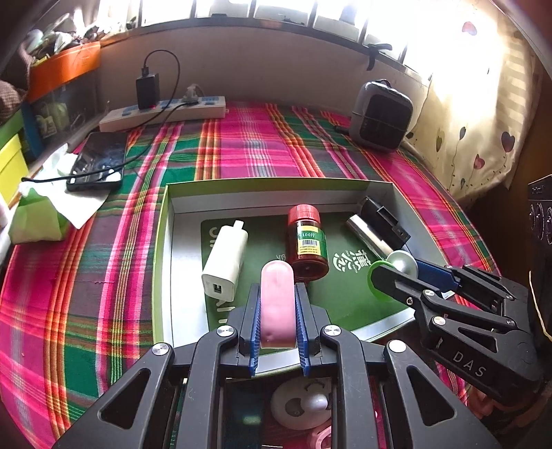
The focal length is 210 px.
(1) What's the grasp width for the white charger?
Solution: 0.8 in
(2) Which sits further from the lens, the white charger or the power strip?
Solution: the power strip
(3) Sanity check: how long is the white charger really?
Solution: 1.9 in
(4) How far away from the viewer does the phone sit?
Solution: 8.1 in
